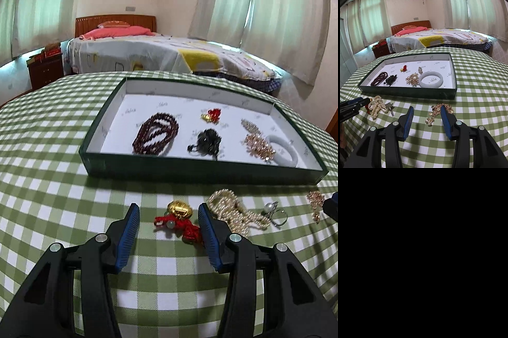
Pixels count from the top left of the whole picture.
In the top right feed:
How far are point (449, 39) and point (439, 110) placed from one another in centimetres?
69.5

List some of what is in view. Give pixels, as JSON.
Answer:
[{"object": "tangled gold chain", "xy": [437, 108]}]

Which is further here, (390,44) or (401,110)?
(390,44)

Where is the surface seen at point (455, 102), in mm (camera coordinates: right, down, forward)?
(70, 40, 161)

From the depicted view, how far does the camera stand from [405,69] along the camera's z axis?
29.3cm

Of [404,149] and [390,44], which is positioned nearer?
[404,149]

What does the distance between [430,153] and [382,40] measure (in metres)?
2.473

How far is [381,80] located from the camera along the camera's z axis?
0.868 feet

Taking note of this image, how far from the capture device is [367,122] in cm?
14.7

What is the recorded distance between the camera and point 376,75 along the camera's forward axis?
323 millimetres

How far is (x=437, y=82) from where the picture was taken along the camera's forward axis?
0.206 meters

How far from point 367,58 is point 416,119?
8.984 ft

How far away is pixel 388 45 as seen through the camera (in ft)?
6.711

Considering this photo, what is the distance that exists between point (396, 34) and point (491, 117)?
2477 mm

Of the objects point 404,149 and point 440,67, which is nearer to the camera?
point 404,149

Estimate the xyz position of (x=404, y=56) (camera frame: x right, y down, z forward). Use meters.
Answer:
(-0.093, -0.128, 0.348)

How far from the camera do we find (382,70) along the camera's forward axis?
0.345 meters

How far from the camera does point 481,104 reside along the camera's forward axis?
141 millimetres
